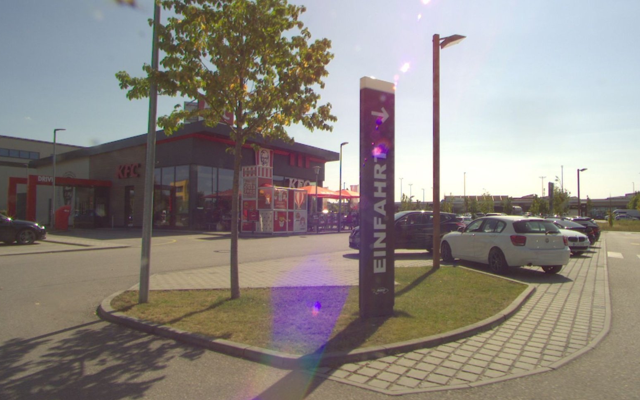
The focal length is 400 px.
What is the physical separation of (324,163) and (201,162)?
1368 centimetres

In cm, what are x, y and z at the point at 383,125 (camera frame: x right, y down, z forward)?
(84, -95, 532)

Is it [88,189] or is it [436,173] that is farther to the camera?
[88,189]

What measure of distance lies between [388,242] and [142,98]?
460 centimetres

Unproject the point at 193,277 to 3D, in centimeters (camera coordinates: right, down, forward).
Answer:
(-279, 167, 921)

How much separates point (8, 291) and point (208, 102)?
4.92 m

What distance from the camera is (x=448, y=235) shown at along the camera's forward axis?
12.5 meters

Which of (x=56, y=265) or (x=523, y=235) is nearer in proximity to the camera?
(x=523, y=235)

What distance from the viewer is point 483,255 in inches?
416

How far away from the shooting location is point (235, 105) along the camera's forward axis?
21.7 feet

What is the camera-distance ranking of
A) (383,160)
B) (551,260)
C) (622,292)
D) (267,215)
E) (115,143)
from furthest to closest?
1. (115,143)
2. (267,215)
3. (551,260)
4. (622,292)
5. (383,160)

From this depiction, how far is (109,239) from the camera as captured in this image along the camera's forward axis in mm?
19184

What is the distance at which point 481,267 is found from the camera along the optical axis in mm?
11400

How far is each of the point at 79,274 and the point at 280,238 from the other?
39.8ft

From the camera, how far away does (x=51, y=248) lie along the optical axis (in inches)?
566

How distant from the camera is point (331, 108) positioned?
688 centimetres

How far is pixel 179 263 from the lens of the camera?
11482 mm

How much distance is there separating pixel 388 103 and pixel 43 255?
39.3 feet

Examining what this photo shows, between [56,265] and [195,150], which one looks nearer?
[56,265]

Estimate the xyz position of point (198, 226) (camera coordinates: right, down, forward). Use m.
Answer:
(-7.54, 1.61, 25.87)

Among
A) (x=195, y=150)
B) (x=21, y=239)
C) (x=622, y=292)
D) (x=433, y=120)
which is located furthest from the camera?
(x=195, y=150)

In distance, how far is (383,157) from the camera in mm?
5300

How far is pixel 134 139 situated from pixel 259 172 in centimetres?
1204
